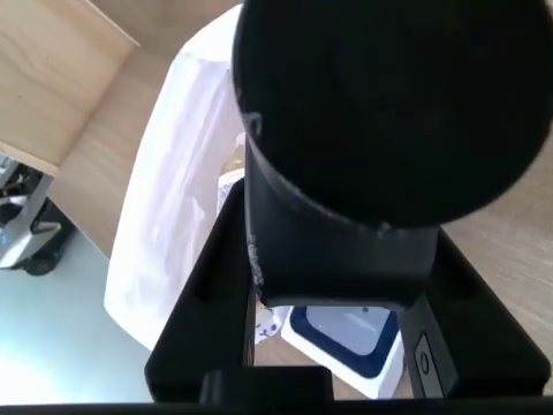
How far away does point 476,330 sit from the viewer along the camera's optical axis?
7.4cm

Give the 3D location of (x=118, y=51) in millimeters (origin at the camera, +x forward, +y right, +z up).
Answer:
(699, -292, 288)

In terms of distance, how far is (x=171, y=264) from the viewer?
1.240 ft

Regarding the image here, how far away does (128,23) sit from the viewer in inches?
26.41

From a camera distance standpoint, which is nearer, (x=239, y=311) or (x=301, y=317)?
(x=239, y=311)

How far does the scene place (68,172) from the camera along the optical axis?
28.24 inches

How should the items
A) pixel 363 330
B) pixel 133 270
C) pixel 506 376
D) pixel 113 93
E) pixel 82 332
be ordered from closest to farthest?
pixel 506 376 → pixel 363 330 → pixel 133 270 → pixel 113 93 → pixel 82 332

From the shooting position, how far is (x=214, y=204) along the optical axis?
42.6cm

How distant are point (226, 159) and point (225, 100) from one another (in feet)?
0.218

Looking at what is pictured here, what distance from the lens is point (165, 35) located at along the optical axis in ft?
2.361

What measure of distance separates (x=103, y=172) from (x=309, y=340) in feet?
1.667

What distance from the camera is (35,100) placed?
0.651 metres

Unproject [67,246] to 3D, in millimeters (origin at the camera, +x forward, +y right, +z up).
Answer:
(1884, -1032, -191)

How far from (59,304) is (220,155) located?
5.639ft

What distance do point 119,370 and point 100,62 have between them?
3.929 ft

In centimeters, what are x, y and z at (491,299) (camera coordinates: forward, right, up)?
(8.1, 4.7, -2.0)

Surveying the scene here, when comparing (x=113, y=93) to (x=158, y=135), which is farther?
(x=113, y=93)

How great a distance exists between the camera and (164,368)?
0.072 m

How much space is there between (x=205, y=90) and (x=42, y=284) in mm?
1916

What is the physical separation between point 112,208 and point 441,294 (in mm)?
595

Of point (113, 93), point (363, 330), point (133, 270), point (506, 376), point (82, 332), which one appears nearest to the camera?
point (506, 376)

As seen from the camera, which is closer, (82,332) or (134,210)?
(134,210)

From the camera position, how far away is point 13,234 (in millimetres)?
1712
